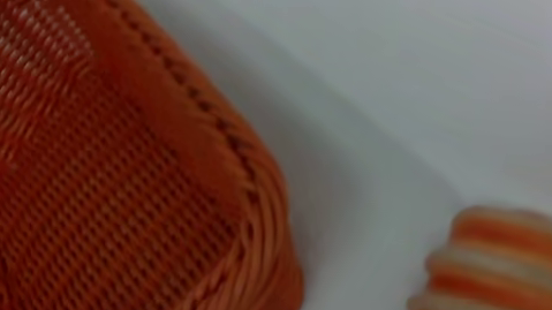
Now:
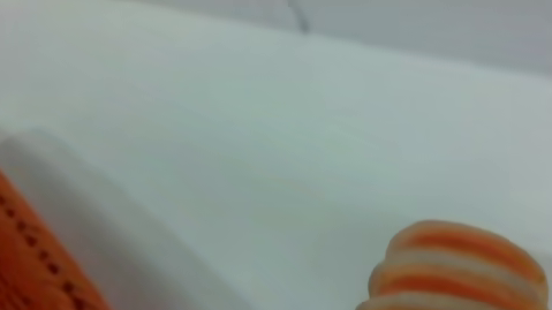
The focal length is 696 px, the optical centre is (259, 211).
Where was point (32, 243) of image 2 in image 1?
[181, 81]
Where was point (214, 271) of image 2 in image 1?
[373, 118]
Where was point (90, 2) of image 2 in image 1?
out of view
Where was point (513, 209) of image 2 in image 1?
out of view
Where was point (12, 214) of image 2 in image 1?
[158, 52]
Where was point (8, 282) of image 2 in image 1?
[155, 135]
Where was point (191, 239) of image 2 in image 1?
[346, 83]
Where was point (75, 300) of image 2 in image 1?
[229, 138]
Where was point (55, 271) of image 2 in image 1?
[207, 108]
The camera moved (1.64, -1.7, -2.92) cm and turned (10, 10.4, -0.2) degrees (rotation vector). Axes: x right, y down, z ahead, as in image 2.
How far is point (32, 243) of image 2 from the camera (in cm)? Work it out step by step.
In image 1: (181, 81)
Lens distortion: small
With the camera's turn undone = (181, 81) rotated by (-10, -10.4, 0.2) degrees = (51, 201)
Parallax in y = 201 - 243 = -42 px
Pixels from centre = 201 - 211 = -10 px
Depth = (focal length * move down - pixels from centre * move ahead) / parallax = (696 * (-1.7) - (-10) * (-2.92)) / (-42) = (-1183.2 - 29.2) / (-42) = -1212.4 / (-42) = 28.9 cm
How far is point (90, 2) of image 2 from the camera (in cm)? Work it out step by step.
In image 1: out of view, so can't triangulate
Depth by eye ≈ 53.1 cm
